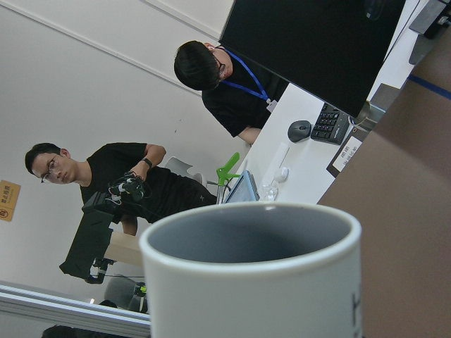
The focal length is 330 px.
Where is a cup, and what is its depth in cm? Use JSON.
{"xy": [248, 269], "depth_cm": 9.1}
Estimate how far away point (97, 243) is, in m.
1.463
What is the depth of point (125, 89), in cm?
240.4
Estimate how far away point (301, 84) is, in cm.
58.3
